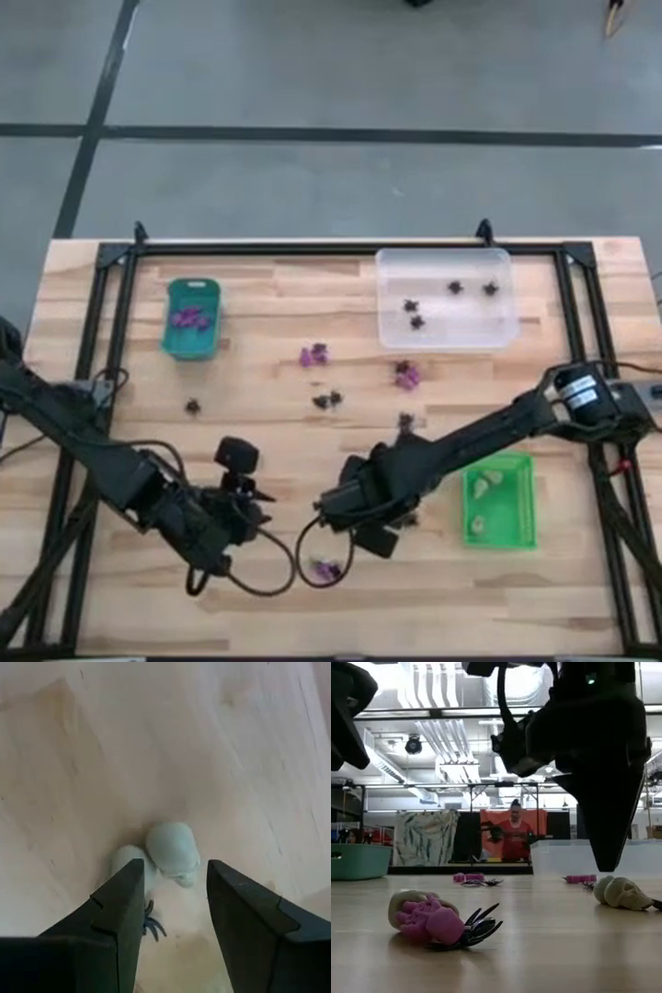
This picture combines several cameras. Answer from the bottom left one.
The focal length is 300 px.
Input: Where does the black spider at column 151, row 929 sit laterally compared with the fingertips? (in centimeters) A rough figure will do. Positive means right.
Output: -1
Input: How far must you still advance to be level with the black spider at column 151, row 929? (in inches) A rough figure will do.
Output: 1
